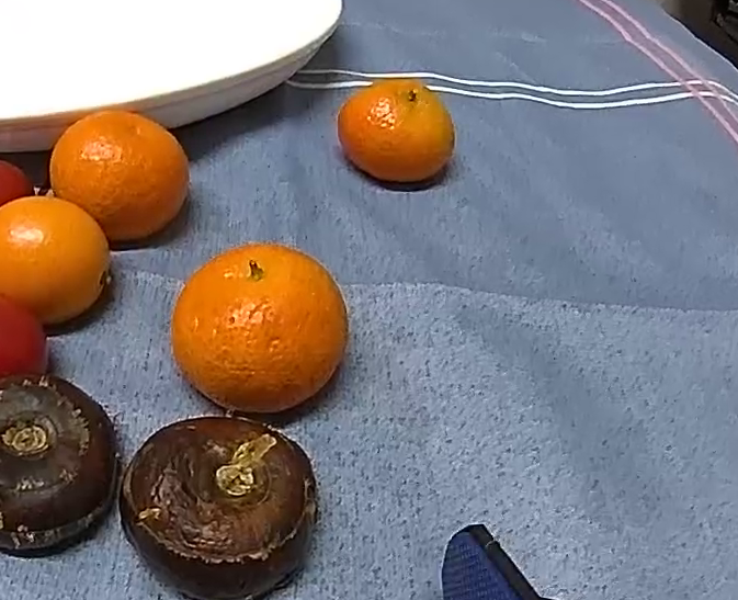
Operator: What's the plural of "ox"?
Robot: Oxen.
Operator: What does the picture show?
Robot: It shows several orange fruits, two dark brown round items and parts of red objects on a striped blue-grey cloth, with a white dish at the top left.
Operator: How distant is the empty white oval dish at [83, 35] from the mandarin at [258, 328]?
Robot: approx. 268 millimeters
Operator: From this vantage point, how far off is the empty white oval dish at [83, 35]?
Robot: approx. 330 millimeters
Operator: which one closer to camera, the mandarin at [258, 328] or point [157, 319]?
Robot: the mandarin at [258, 328]
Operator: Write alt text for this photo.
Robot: Orange fruits and dark brown, round water chestnuts sit on a blue-grey cloth beside a white dish.
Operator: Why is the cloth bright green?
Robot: It isn't; it's blue-grey.
